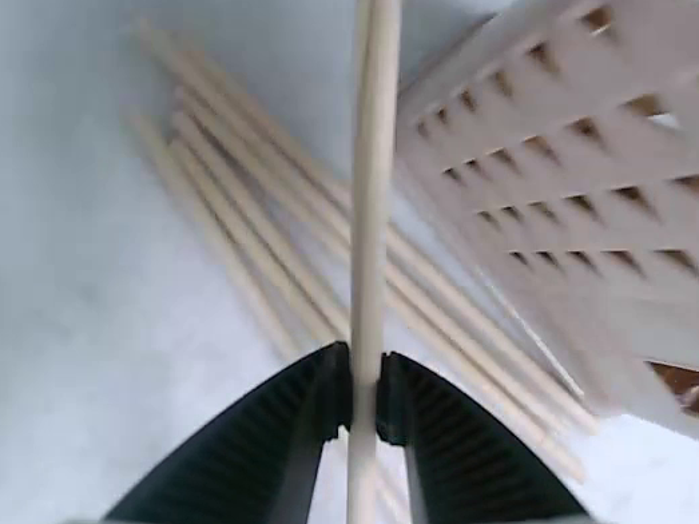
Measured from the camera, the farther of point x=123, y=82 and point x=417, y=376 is point x=123, y=82.
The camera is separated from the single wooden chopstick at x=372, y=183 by 125 mm.
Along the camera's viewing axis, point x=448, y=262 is 230 mm out.
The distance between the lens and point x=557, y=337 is 223 mm.
